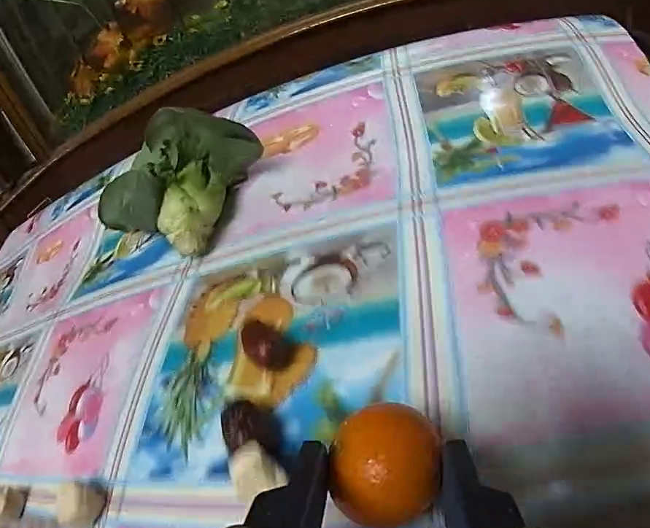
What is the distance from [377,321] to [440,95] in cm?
18.4

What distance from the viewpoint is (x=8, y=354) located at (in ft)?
1.031

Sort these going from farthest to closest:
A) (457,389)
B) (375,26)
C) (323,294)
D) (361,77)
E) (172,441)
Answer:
(375,26) > (361,77) > (323,294) > (172,441) > (457,389)

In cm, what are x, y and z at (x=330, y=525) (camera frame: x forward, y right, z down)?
(12.3, 0.0, 8.1)

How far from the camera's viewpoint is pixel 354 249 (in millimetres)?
219

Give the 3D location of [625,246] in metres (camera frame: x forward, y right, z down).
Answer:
(0.158, 0.124, -0.012)

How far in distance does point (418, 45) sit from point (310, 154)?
134 mm

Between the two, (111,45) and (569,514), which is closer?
(569,514)

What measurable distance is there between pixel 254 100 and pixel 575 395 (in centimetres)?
34.7

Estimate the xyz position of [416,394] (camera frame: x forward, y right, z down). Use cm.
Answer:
(14.8, 3.1, 4.5)

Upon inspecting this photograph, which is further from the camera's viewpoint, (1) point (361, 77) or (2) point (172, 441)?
(1) point (361, 77)

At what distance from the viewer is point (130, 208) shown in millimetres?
292

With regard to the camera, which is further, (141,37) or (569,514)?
(141,37)

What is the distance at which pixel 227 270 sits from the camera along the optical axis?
0.250 meters

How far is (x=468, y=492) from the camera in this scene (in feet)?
0.254

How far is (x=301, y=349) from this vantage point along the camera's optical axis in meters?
0.184

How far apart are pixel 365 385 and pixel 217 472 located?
0.066 meters

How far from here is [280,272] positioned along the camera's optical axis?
0.229 m

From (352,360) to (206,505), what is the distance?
0.261ft

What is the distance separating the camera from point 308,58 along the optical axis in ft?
3.267

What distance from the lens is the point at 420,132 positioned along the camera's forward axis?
277 mm

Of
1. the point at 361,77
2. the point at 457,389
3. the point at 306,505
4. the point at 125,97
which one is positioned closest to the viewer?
the point at 306,505

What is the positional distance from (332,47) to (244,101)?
693 mm
